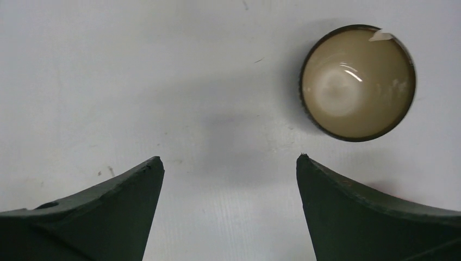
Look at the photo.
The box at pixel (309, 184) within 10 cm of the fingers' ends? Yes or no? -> No box visible.
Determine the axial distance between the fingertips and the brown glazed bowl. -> About 13.1 cm.
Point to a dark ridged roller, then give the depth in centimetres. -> No dark ridged roller visible.
